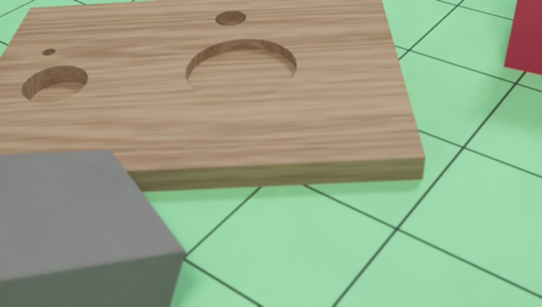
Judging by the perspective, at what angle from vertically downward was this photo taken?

Roughly 50°

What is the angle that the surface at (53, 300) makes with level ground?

Roughly 90°

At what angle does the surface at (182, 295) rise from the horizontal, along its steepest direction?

Roughly 0°

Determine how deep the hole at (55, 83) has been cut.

Roughly 1 centimetre

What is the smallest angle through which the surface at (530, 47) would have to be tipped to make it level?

Roughly 90°

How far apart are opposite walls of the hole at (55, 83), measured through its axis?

Roughly 3 centimetres

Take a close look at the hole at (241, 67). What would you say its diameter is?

Roughly 5 centimetres

